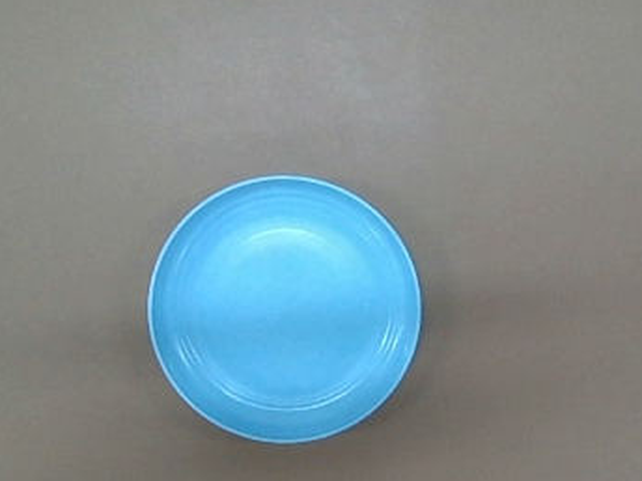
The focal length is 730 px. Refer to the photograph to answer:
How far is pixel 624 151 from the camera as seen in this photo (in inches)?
21.29

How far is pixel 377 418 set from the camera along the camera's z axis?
0.559m

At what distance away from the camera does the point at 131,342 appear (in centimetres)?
55.2

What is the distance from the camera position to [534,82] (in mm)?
535

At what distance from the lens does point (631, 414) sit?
0.560m

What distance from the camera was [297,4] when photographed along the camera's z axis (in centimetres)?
52.9

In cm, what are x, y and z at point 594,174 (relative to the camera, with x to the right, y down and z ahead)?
(20.7, -5.0, 54.2)

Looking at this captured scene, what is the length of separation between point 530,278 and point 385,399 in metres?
0.146

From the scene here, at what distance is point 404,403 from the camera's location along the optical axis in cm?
55.8

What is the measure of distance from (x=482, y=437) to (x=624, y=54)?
0.311 metres

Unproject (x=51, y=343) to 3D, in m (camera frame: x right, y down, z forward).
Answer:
(-0.204, 0.079, 0.552)

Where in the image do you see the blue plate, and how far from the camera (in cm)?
(286, 308), 54.4 cm

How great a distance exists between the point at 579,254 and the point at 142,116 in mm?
344

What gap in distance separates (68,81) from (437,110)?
270 mm

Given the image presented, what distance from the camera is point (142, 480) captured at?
1.844 feet
